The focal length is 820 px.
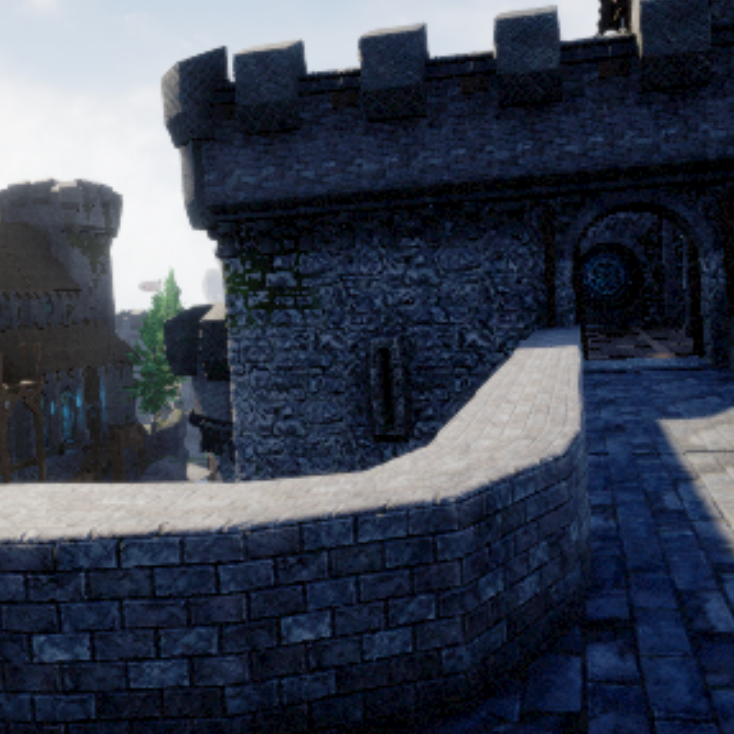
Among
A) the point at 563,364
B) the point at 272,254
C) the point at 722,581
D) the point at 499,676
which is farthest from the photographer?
the point at 272,254

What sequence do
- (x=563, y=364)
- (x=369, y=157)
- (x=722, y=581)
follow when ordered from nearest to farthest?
(x=722, y=581), (x=563, y=364), (x=369, y=157)

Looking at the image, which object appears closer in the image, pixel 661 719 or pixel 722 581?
pixel 661 719

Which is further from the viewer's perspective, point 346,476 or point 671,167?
point 671,167

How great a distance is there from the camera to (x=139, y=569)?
3621 millimetres

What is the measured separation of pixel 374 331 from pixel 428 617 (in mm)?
15681

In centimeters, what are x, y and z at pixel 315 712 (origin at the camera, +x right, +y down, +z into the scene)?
(-22, 151, 373)

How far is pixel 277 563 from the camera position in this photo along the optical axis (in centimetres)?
364

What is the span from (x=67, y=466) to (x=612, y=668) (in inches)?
2380

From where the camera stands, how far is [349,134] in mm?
18540

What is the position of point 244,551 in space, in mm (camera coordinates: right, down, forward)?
(-522, 779, 3603)

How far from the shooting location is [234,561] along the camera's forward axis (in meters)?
3.60

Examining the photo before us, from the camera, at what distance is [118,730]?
369cm

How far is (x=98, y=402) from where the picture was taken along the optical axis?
6491cm

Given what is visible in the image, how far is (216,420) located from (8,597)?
22.3 metres

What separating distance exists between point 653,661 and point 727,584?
130 centimetres

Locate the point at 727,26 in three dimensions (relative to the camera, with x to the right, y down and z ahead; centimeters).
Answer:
(751, -710, 1631)

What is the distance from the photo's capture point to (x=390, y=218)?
18.6 meters

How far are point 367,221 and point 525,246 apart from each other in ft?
12.4

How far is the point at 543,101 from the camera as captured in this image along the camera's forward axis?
56.2 feet

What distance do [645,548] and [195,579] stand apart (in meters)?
3.66

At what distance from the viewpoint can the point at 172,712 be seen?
3666mm

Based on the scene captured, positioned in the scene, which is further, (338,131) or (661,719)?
(338,131)
